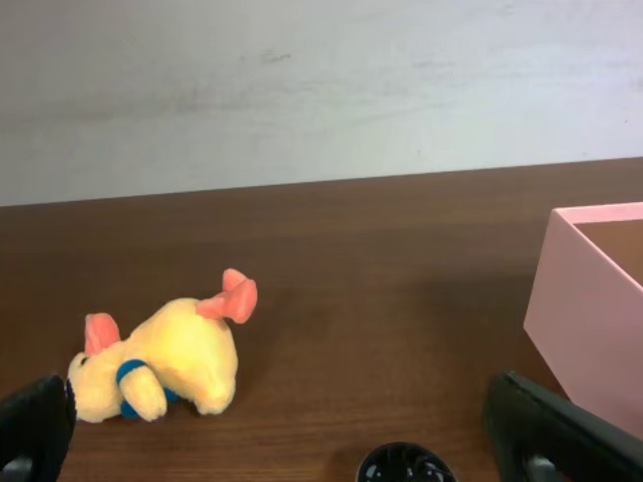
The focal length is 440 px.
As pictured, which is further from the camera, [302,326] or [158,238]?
[158,238]

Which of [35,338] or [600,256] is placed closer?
[600,256]

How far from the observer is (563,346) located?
0.984 feet

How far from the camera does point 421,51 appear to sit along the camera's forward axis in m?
0.545

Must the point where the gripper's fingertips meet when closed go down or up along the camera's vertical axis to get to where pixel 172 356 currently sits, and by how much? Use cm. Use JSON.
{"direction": "down", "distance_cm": 4.2}

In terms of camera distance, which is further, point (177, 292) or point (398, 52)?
point (398, 52)

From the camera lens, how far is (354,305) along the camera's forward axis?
382 millimetres

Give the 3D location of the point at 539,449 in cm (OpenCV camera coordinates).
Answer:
(3.8, 3.7, 8.0)

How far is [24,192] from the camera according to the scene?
23.91 inches

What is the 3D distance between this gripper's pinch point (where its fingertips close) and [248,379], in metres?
0.235

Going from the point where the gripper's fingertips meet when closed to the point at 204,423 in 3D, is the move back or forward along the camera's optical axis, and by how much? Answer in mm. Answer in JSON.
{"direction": "forward", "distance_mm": 188}

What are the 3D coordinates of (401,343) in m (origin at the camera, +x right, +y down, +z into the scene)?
(0.060, 0.079, 0.342)

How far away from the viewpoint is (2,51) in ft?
1.690

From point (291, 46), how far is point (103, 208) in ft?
1.107

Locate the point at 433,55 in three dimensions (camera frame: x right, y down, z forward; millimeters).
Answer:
(136, -228, 548)

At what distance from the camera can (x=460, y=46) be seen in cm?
54.4

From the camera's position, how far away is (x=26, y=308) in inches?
15.71

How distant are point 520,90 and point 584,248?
1.223ft

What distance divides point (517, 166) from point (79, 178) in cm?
62.0

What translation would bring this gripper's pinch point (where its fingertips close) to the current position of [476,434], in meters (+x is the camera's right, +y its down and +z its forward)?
(0.103, 0.084, 0.178)

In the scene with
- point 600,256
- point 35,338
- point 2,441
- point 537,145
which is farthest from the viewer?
point 537,145

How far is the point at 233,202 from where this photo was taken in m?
0.581

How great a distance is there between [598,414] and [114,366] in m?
0.301

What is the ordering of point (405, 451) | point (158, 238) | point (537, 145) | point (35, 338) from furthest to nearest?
point (537, 145), point (158, 238), point (35, 338), point (405, 451)

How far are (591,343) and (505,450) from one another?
0.225 m

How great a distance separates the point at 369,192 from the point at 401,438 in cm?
36.5

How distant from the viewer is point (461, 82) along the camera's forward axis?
1.855 ft
